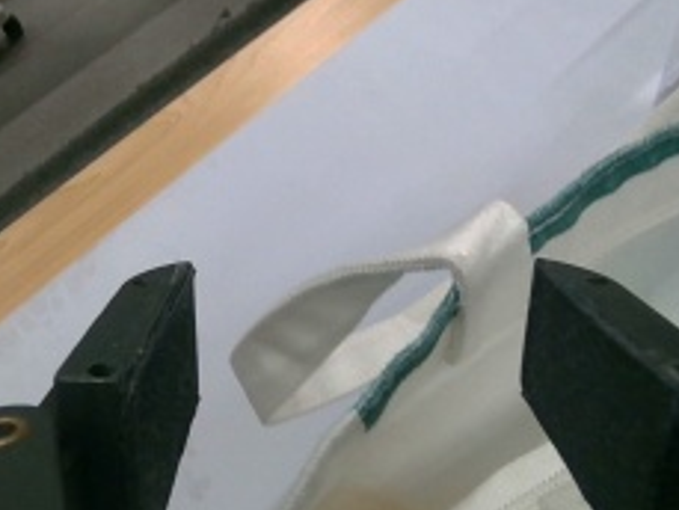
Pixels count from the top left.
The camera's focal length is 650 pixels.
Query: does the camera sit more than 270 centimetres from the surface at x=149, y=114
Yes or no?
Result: no
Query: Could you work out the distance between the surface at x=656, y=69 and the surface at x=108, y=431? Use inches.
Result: 17.7
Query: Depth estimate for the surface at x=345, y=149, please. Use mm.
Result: 434
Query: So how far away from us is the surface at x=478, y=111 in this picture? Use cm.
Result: 43.5
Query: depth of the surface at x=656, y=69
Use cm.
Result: 43.2
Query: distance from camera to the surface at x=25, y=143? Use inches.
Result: 56.2
